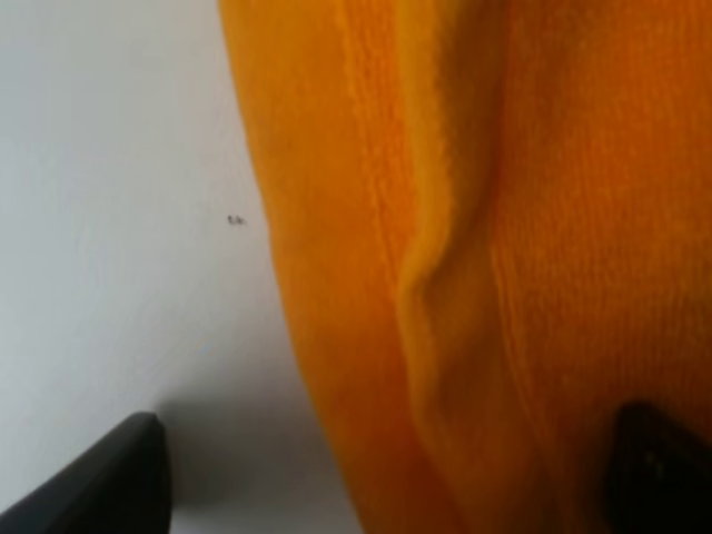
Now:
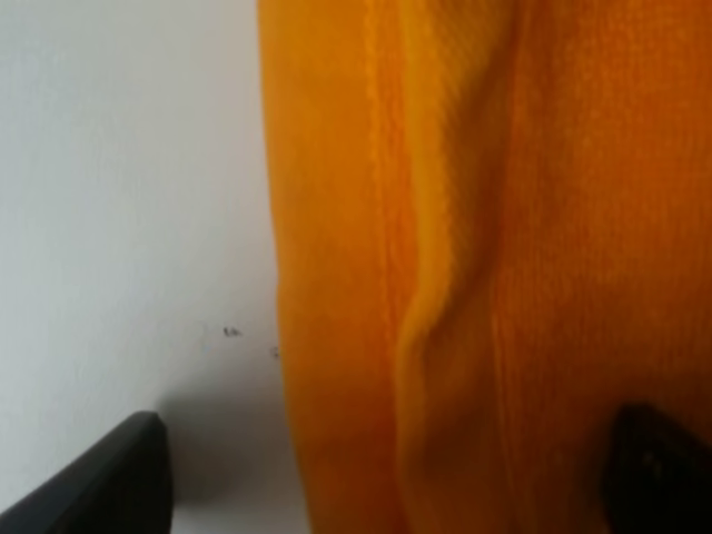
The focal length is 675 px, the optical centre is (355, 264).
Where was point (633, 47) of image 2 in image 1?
out of view
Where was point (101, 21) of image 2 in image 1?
out of view
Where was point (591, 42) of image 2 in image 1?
out of view
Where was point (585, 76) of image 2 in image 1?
out of view
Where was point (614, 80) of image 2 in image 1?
out of view
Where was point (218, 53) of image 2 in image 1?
out of view
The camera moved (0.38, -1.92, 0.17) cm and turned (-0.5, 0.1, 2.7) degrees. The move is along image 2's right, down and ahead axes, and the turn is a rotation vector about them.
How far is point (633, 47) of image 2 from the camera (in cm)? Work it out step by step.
Same point in image 1: out of view, so can't triangulate
Depth ≈ 10.3 cm
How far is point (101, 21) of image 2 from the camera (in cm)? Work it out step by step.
Same point in image 1: out of view, so can't triangulate
Depth ≈ 11.6 cm
